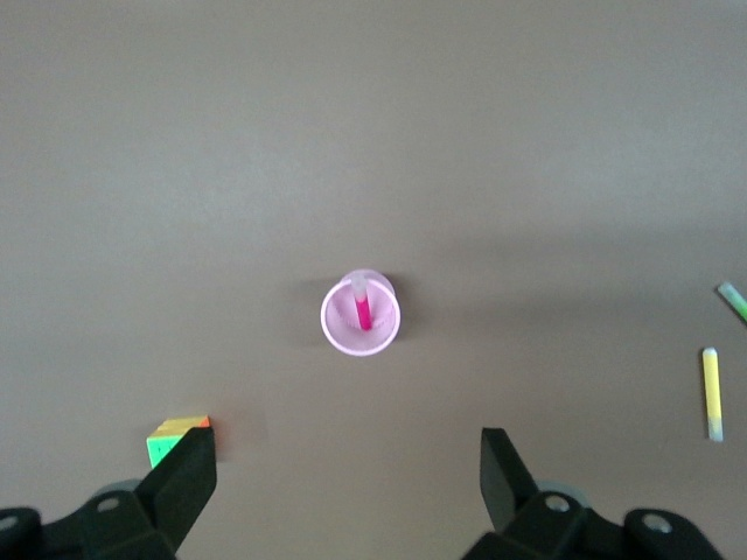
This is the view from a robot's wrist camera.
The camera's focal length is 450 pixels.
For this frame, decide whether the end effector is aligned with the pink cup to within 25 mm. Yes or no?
no

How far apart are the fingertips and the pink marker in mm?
It's 345 mm.

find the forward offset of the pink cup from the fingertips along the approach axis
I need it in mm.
406 mm from the fingertips.

